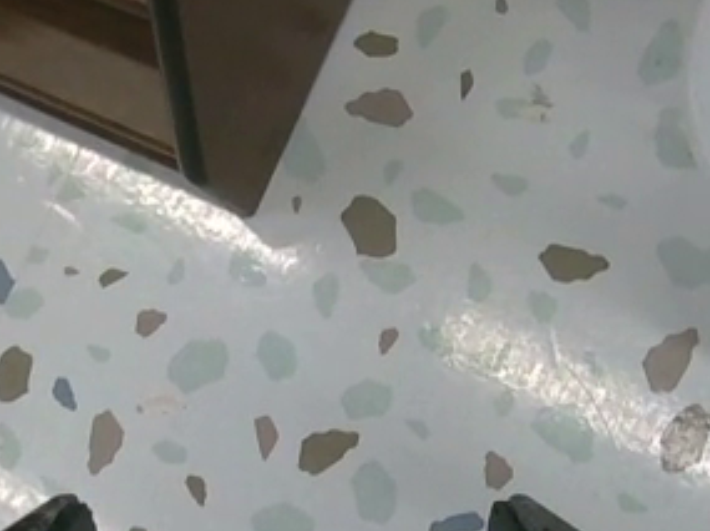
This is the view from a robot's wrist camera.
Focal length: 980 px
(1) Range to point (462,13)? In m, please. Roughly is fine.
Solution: About 0.32 metres.
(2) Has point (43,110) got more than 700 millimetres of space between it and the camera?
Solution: No.
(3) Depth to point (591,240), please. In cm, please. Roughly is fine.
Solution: It's about 30 centimetres away.
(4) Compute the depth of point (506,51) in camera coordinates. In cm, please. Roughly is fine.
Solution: About 32 centimetres.
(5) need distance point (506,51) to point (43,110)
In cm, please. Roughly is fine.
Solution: roughly 15 centimetres
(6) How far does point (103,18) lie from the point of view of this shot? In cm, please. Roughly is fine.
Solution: 29 centimetres, roughly.
